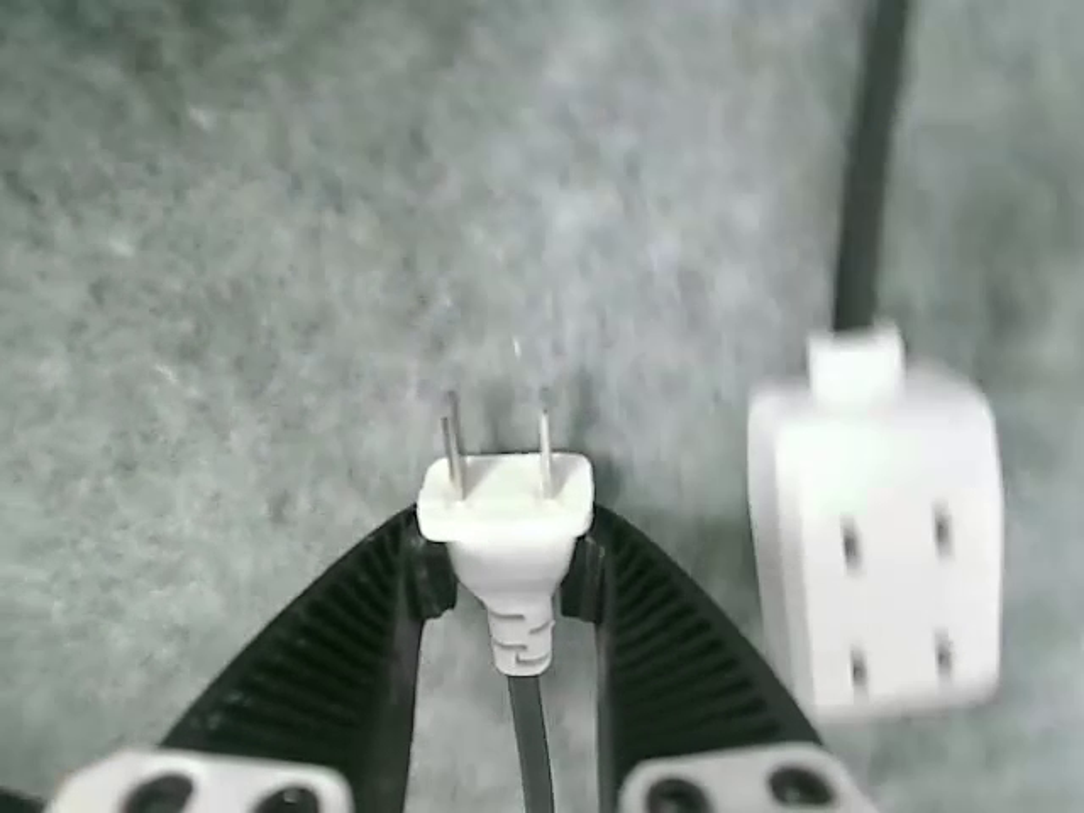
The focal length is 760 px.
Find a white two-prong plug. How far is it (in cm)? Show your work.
Pixel: (503, 505)
Opposite edges: (418, 512), (572, 559)
Size in pixels = sqrt((572 - 418)**2 + (559 - 512)**2) = 161 px
Real size ~ 2.3 cm
Distance from the camera = focal length * real size / size in pixels = 760 * 2.3 / 161 = 10.9 cm
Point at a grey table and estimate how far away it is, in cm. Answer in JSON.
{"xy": [188, 253], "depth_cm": 10.5}
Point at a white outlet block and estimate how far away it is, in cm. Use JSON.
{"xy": [878, 539], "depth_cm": 10.3}
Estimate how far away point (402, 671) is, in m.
0.10
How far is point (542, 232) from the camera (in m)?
0.10
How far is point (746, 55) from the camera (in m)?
0.09
